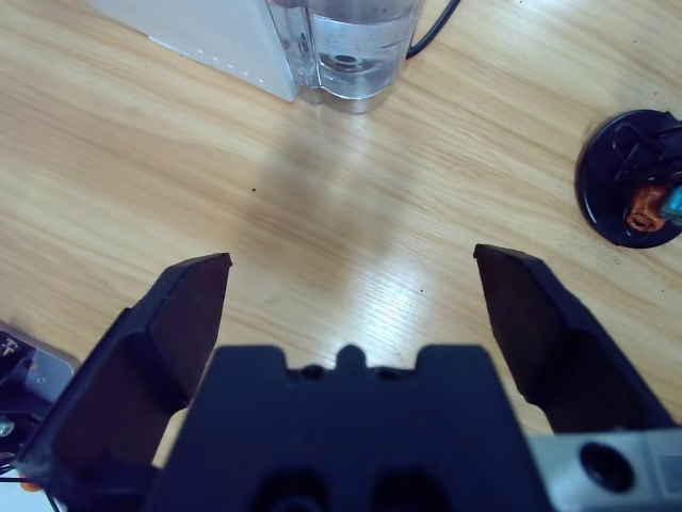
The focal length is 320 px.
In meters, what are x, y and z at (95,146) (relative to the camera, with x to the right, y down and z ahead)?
(-0.206, -0.101, 0.253)

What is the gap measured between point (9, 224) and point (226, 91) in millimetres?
217

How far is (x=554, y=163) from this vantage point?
255 millimetres

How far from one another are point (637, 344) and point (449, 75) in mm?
277

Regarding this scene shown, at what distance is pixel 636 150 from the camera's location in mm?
243

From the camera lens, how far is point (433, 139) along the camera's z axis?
0.831 ft

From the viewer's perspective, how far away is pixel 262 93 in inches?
9.85

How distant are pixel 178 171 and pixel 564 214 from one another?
31.6 cm

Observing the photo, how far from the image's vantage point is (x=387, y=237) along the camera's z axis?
26.0 centimetres

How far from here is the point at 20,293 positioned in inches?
10.40

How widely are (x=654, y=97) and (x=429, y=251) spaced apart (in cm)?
22.4

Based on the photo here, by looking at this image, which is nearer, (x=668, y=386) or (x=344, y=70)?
(x=344, y=70)

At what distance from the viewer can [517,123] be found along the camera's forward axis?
0.25 meters

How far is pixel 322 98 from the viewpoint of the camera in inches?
9.39

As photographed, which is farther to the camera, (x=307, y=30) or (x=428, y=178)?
(x=428, y=178)

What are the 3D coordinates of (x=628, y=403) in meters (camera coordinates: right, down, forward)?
(0.053, 0.025, 0.059)

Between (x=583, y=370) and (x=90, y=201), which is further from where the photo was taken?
(x=90, y=201)

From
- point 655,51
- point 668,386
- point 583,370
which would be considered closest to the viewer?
point 583,370

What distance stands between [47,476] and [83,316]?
0.926 ft

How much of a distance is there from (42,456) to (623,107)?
375 mm

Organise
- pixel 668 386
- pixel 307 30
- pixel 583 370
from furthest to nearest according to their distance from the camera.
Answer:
pixel 668 386 → pixel 307 30 → pixel 583 370

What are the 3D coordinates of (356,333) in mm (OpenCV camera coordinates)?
(6, 52, 267)

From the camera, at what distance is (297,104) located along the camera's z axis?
0.25 meters
